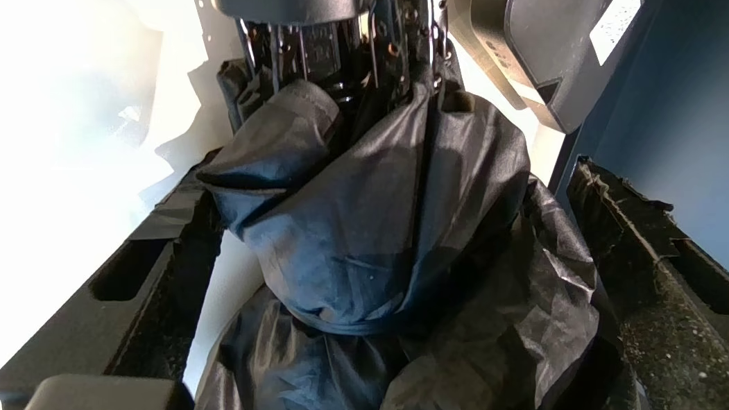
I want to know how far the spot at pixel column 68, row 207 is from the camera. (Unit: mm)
106 millimetres or so.
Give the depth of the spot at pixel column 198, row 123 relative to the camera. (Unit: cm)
The depth is 11.5 centimetres.
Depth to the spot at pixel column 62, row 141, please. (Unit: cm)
Looks like 9.7 centimetres.
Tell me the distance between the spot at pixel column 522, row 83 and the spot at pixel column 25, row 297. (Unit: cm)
Approximately 17.2 centimetres.
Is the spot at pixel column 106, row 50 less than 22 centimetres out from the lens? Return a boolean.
True
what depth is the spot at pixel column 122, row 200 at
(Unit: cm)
Looks like 11.3 centimetres.
